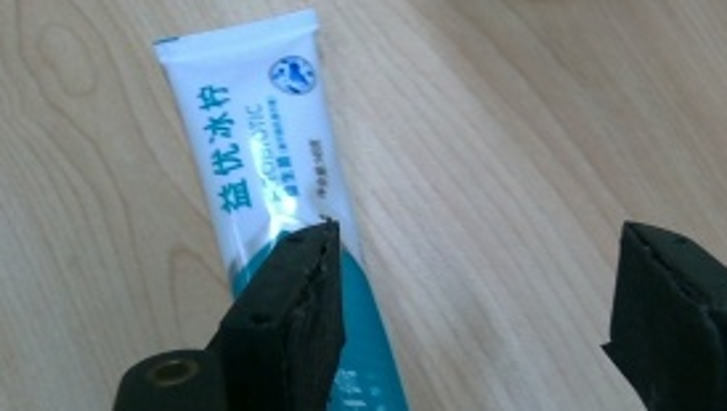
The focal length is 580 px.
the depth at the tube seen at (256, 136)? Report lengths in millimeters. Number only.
155

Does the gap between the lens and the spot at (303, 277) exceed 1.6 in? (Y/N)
Y

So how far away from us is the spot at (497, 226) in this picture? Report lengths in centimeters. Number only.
16.8

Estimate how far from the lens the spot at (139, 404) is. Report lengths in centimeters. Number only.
6.4

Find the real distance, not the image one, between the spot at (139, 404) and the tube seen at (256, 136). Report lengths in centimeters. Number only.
9.9

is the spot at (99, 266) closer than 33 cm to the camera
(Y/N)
Y

